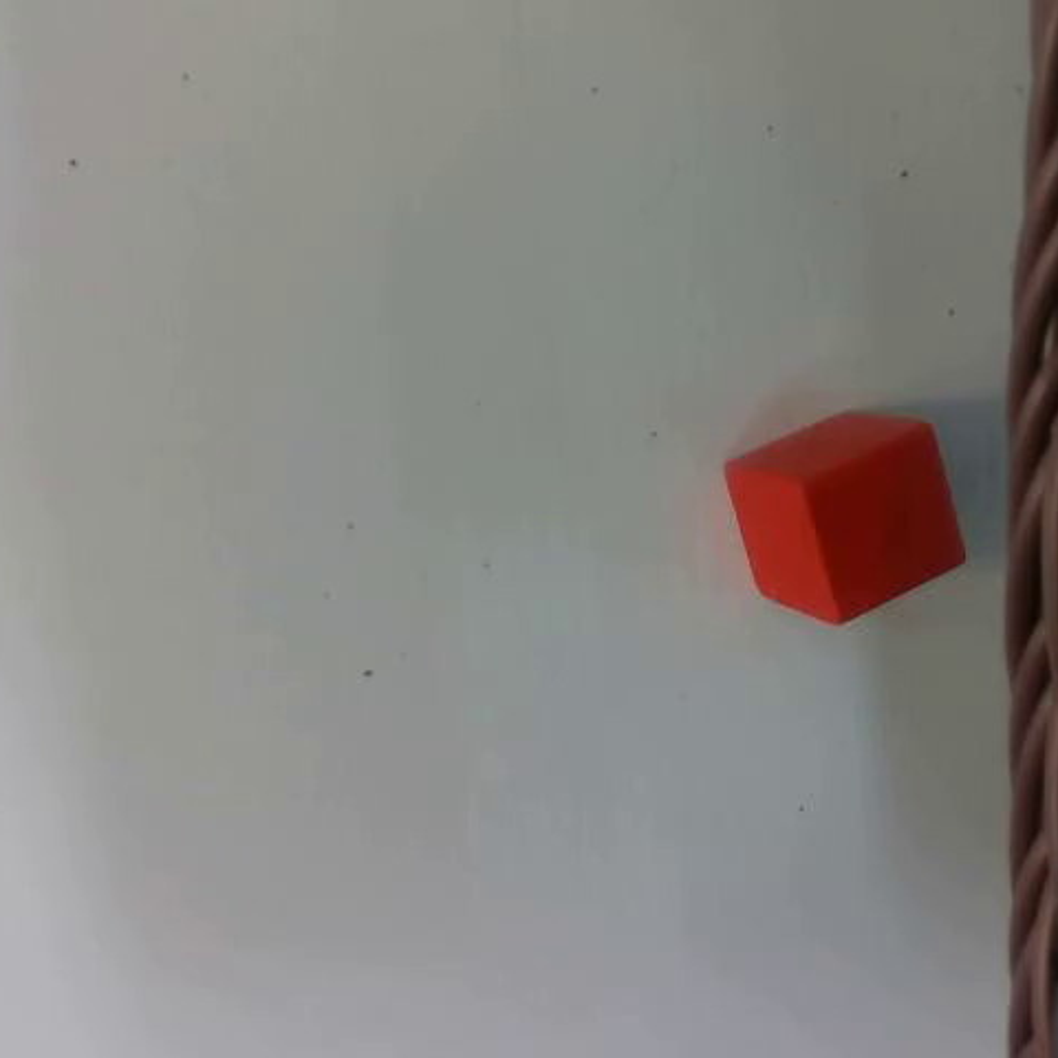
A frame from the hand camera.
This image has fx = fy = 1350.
To grasp the small red cube, what opening width is needed in cm? Roughly is fine.
4 centimeters.
Quick one: depth of the small red cube in cm? Roughly is fine.
24 centimeters.
